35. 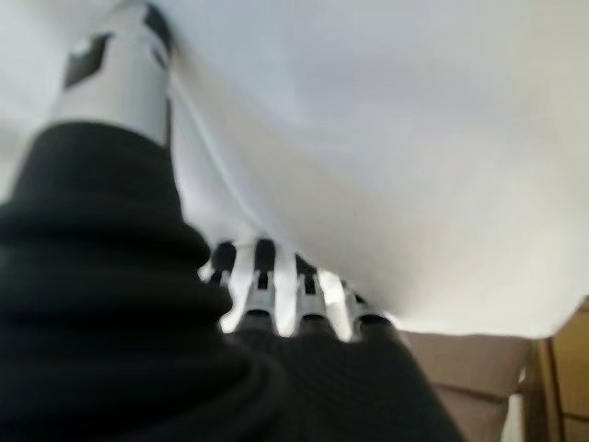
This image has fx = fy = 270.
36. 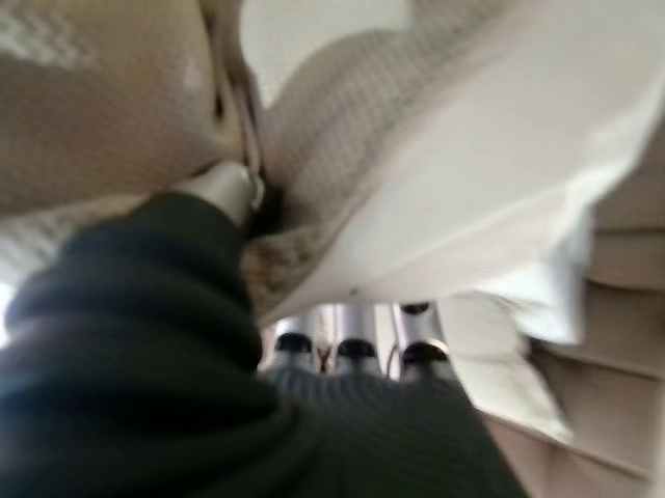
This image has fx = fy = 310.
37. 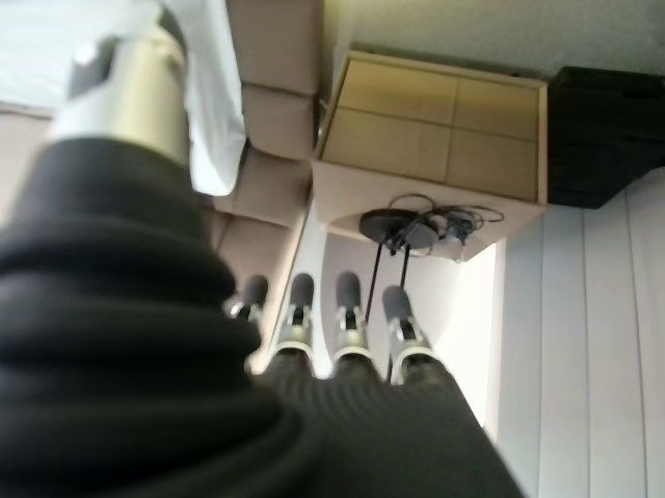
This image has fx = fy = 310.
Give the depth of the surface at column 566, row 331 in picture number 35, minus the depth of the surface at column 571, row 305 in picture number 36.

-12.3in

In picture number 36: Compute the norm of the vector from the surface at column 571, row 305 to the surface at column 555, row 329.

2.5in

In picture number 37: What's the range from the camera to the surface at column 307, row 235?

36.1in

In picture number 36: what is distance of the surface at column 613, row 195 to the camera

20.1in

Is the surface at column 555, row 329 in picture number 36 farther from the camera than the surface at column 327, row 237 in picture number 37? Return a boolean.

false

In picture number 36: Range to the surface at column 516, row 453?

29.2in

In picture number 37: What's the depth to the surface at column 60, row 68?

19.8in

